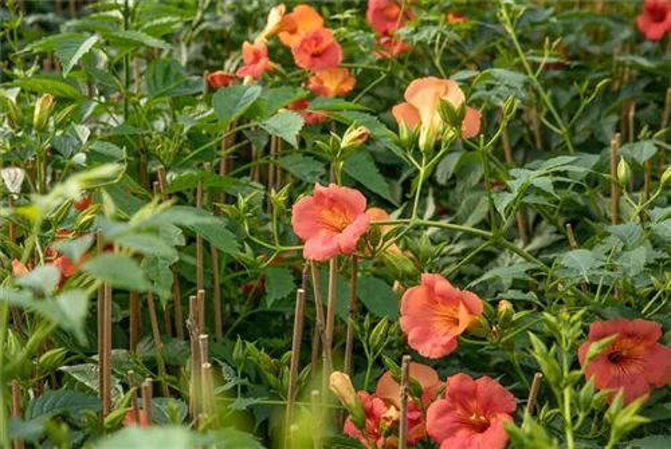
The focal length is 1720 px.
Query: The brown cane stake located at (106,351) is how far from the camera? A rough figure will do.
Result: Maybe 138 centimeters.
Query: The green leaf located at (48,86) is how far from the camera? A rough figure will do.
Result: Maybe 172 centimeters.
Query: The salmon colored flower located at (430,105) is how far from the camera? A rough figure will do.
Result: Maybe 159 centimeters.
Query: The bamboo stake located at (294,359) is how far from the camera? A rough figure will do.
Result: Maybe 142 centimeters.
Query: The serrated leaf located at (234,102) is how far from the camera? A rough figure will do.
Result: Maybe 169 centimeters.
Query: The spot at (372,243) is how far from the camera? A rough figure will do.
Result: Maybe 147 centimeters.
